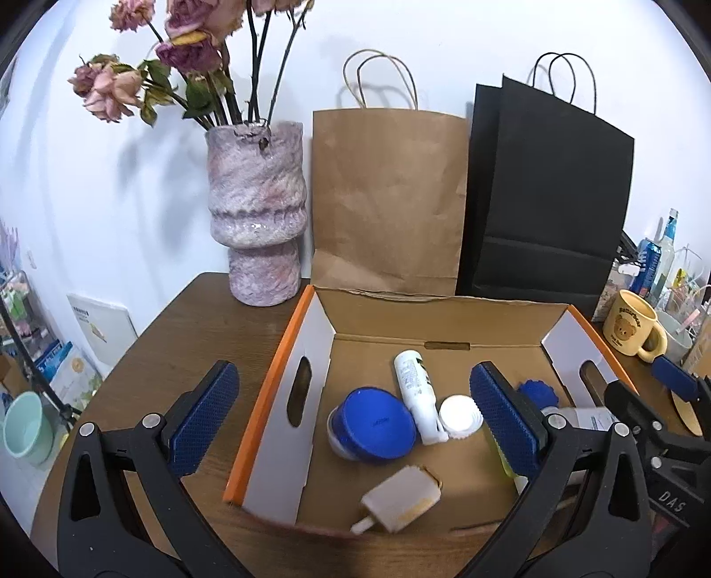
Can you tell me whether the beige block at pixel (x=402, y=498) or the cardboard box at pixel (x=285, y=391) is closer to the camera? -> The beige block
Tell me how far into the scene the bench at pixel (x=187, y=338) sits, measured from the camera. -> 29.3 cm
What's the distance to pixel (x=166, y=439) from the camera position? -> 5.2 cm
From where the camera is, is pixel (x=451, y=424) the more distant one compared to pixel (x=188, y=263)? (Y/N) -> N
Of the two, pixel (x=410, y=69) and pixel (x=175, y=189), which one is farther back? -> Pixel (x=175, y=189)
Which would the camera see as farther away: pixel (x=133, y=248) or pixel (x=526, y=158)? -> Pixel (x=133, y=248)
